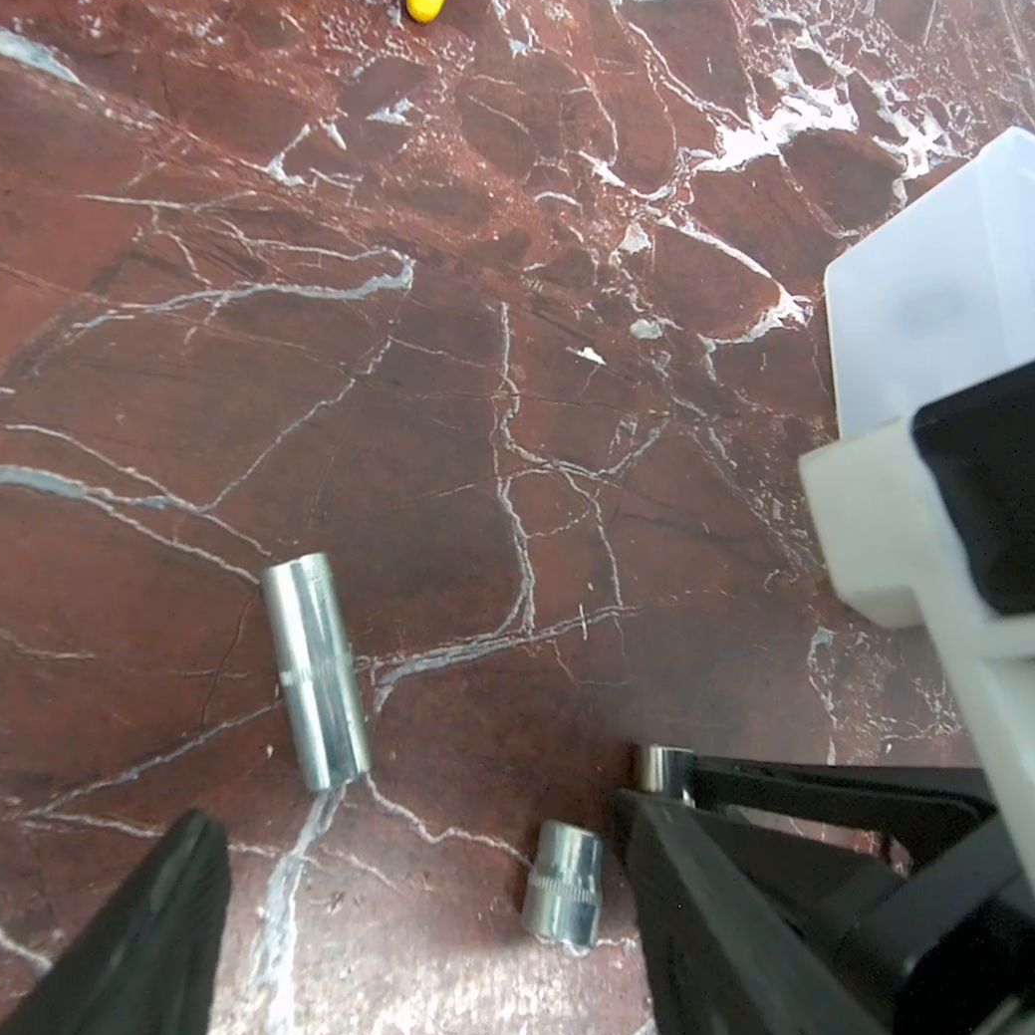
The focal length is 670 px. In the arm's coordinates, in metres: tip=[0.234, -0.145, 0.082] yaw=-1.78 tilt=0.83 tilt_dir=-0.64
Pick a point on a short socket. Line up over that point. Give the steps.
Short socket: pixel (562, 885)
Spot straight below the gripper: (319, 769)
Offset right in the image ≈ 0.061 m
Offset up in the image ≈ -0.028 m
Image right, in the arm's axes = (cos(yaw), sin(yaw)) = (cos(-1.78), sin(-1.78)) = (-0.208, -0.978)
Image up, in the arm's axes = (-sin(yaw), cos(yaw)) = (0.978, -0.208)
Move = offset right * image right + offset up * image up = 0.061 * (-0.208, -0.978) + (-0.028) * (0.978, -0.208) = (-0.040, -0.054) m
Goal = tip + move = (0.234, -0.145) + (-0.040, -0.054) = (0.194, -0.199) m
Length of the move = sqrt((-0.040)^2 + (-0.054)^2) = 0.067 m
Lined up before moving (within 0.02 m)? 0.067 >= 0.02, so no
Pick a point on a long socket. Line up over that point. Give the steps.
Long socket: pixel (315, 672)
Spot straight below the gripper: (319, 769)
Offset right in the image ≈ -0.002 m
Offset up in the image ≈ 0.019 m
Image right, in the arm's axes = (cos(yaw), sin(yaw)) = (cos(-1.78), sin(-1.78)) = (-0.208, -0.978)
Image up, in the arm's axes = (-sin(yaw), cos(yaw)) = (0.978, -0.208)
Move = offset right * image right + offset up * image up = -0.002 * (-0.208, -0.978) + 0.019 * (0.978, -0.208) = (0.019, -0.002) m
Goal = tip + move = (0.234, -0.145) + (0.019, -0.002) = (0.253, -0.147) m
Length of the move = sqrt(0.019^2 + (-0.002)^2) = 0.019 m
Lined up before moving (within 0.02 m)? 0.019 < 0.02, so yes
